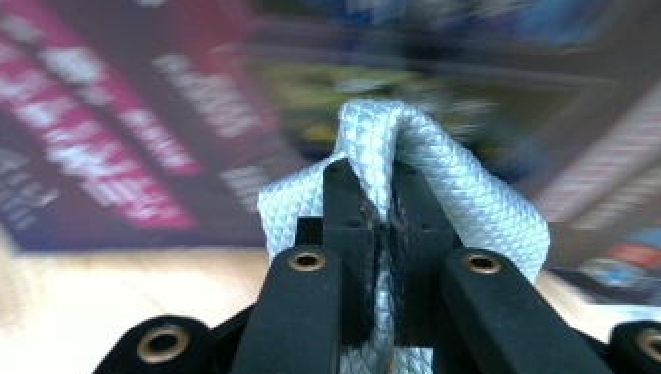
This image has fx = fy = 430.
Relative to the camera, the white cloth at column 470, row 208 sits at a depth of 10.4 cm.
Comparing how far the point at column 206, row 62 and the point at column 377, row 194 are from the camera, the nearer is the point at column 377, row 194.
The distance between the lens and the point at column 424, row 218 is 7.9 cm.
